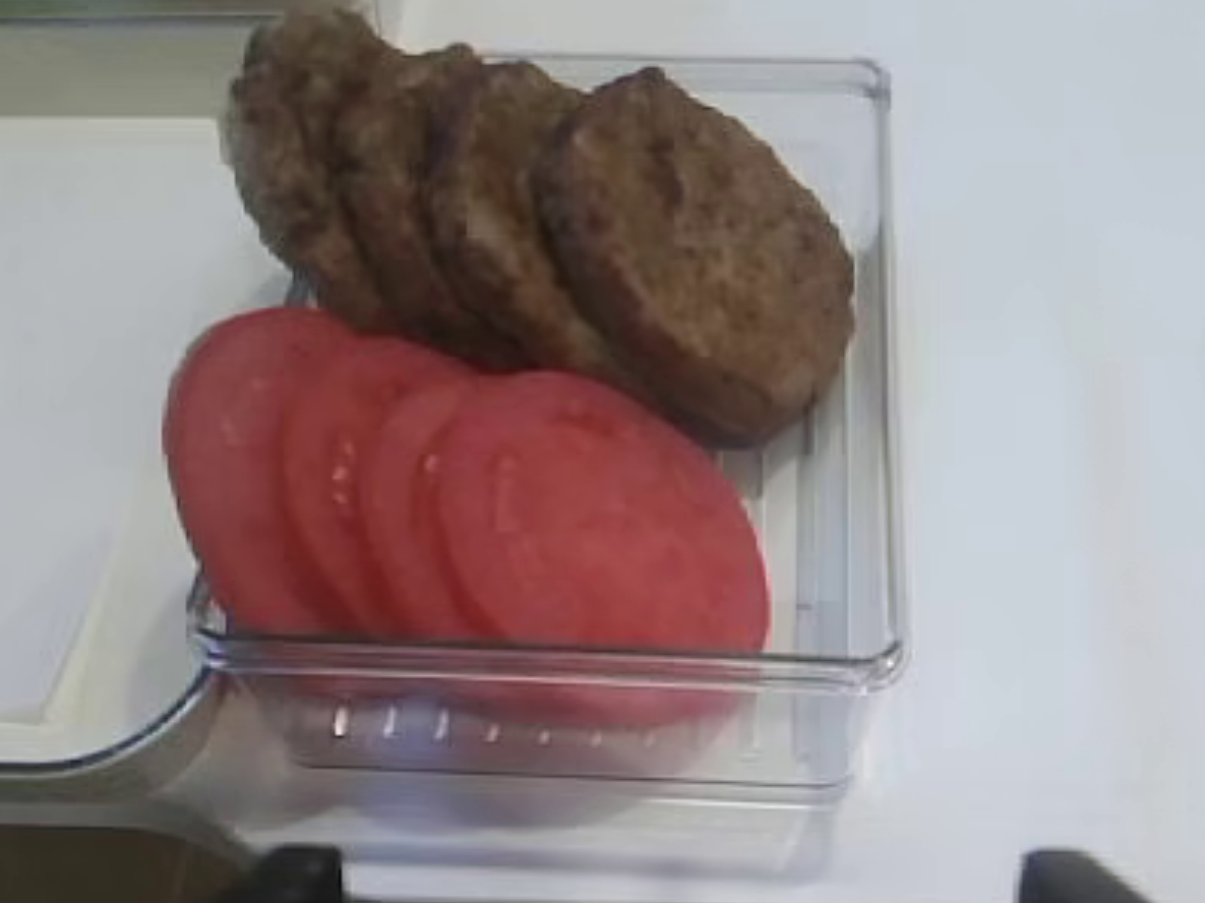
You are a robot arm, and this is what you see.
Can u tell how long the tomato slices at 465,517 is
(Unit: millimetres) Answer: approximately 124 millimetres
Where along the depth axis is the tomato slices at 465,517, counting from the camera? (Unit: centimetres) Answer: approximately 28.7 centimetres
